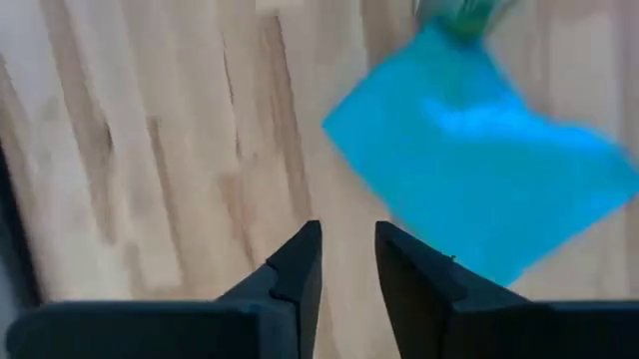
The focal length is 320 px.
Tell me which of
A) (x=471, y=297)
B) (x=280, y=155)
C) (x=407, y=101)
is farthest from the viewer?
(x=280, y=155)

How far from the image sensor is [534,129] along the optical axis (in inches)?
9.64

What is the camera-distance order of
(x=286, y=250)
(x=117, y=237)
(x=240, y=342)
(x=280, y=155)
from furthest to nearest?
(x=117, y=237)
(x=280, y=155)
(x=286, y=250)
(x=240, y=342)

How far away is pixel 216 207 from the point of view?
32.7 centimetres

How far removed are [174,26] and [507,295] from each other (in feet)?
1.117

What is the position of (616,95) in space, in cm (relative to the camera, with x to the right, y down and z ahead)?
(22.7, -6.7, 24.7)

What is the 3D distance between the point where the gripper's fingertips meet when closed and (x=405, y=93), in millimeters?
186

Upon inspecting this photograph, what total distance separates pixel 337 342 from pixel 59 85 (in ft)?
1.290

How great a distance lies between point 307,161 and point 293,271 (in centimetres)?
23.6

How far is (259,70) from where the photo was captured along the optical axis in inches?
11.57

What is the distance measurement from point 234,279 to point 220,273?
0.054ft

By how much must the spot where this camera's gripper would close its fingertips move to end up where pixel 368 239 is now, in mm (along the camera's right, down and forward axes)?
(34, 35, 195)

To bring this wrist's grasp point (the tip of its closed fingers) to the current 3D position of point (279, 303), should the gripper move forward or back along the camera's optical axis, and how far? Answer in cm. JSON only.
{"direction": "back", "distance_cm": 5.4}

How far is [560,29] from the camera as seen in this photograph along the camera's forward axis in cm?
24.6

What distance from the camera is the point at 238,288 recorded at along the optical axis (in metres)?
0.063

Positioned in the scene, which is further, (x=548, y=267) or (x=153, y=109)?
(x=153, y=109)

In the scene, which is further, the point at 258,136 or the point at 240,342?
the point at 258,136

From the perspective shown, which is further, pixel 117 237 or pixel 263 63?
pixel 117 237

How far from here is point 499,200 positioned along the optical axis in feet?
0.872

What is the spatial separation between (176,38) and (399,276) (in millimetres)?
314

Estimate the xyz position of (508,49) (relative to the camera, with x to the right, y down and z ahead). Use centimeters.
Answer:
(14.8, -10.6, 25.5)

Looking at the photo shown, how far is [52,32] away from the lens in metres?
0.323

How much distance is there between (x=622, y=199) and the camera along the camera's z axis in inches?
9.89

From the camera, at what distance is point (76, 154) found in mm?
344

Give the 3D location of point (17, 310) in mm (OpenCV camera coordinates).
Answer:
(-362, 152, 381)

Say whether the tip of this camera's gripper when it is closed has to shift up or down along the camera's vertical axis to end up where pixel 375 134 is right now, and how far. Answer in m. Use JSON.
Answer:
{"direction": "up", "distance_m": 0.059}
